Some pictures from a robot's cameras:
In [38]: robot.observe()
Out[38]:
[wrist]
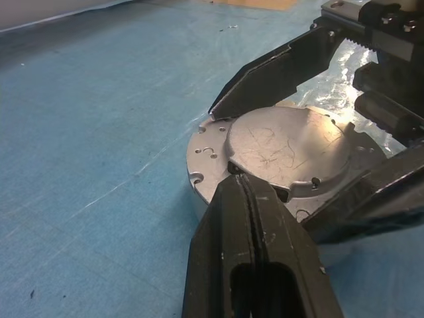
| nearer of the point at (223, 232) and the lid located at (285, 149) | point at (223, 232) |
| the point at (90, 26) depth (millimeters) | 404 |
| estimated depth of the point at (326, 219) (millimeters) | 78 |
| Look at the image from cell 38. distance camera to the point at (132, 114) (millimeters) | 220 |
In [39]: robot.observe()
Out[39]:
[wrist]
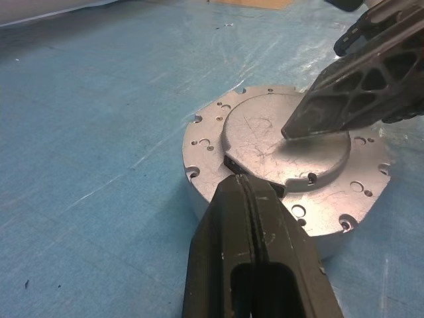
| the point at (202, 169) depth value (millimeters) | 117 |
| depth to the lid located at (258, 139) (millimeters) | 118 |
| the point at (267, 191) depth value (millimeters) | 80 |
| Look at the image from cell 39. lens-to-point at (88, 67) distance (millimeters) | 283 |
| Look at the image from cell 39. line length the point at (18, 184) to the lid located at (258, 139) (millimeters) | 147 |
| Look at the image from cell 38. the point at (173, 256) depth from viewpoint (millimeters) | 127 |
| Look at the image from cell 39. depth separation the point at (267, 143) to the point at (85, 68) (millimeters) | 166 |
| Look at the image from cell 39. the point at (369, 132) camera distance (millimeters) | 125 |
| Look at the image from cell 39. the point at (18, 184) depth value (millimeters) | 157 |
